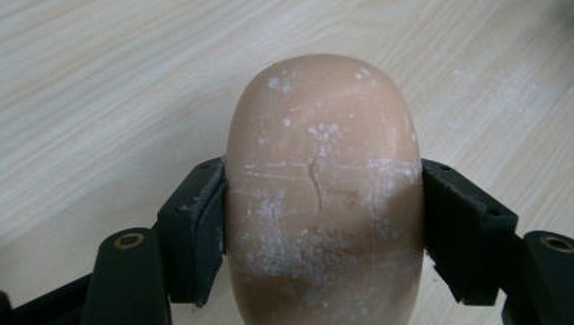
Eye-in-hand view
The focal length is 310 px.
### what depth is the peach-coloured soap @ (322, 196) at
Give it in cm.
7.8 centimetres

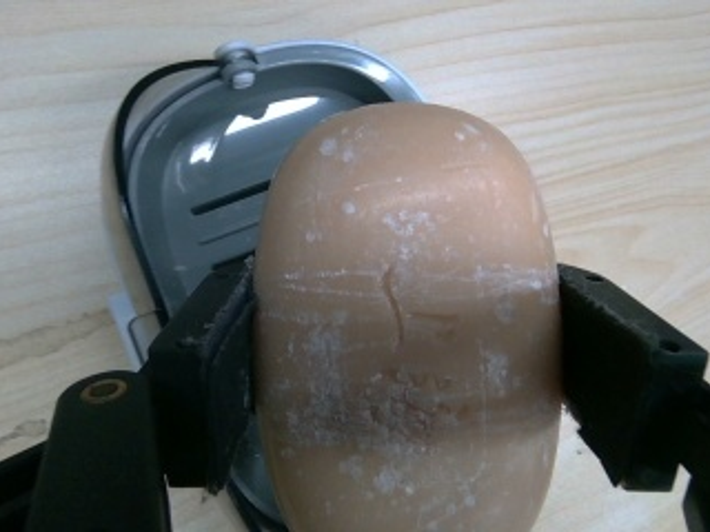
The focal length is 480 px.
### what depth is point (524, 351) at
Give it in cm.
8.1 centimetres

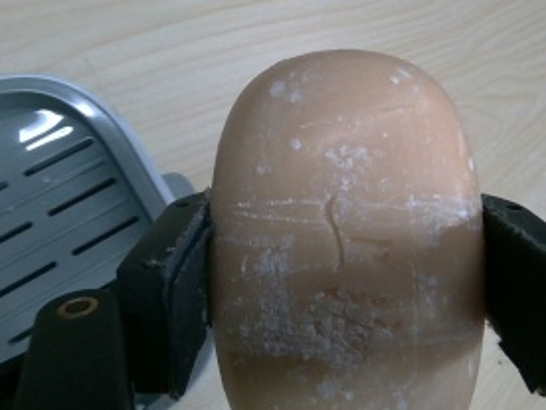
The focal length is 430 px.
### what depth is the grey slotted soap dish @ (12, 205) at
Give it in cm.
17.0 centimetres

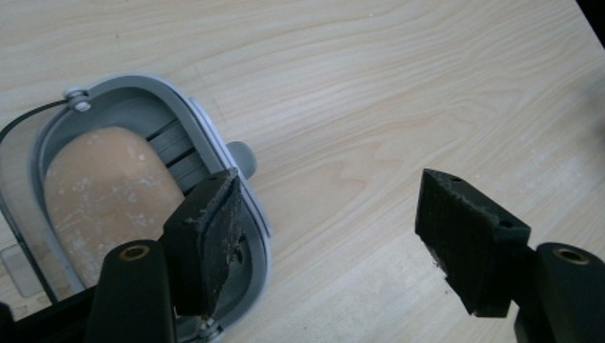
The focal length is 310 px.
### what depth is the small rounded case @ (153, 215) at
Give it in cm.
12.7 centimetres

